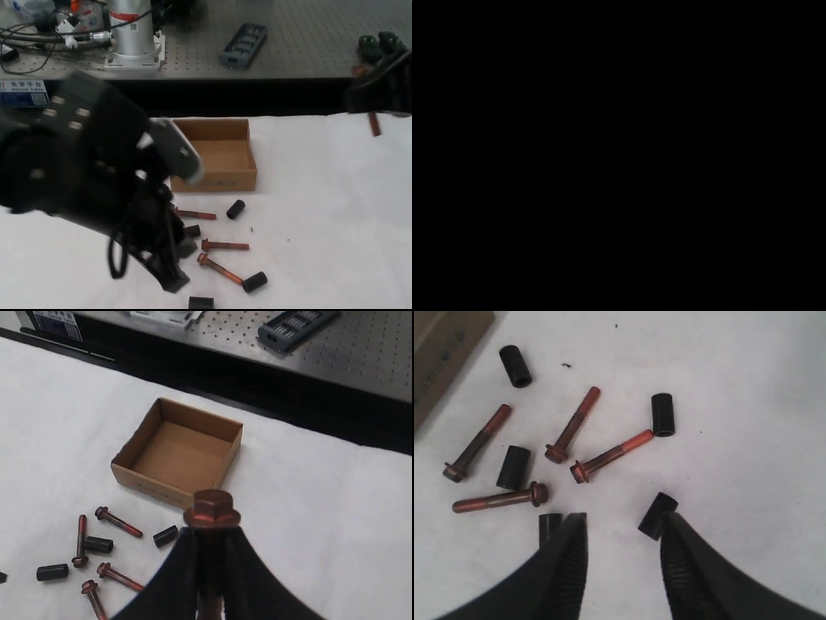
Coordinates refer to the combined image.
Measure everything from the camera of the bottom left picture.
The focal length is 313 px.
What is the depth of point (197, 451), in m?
0.53
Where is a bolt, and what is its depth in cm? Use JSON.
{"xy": [212, 510], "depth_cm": 10.1}
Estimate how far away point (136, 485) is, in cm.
47.9
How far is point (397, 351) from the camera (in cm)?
59.3
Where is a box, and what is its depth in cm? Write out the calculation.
Position in the image: (180, 452)
Edges: (133, 434), (227, 472)
Size in the image = √((227 − 133)² + (472 − 434)²) = 101 px
Real size ≈ 16.1 cm
Depth = focal length × real size / size in the image = 313 × 16.1 / 101 = 49.9 cm
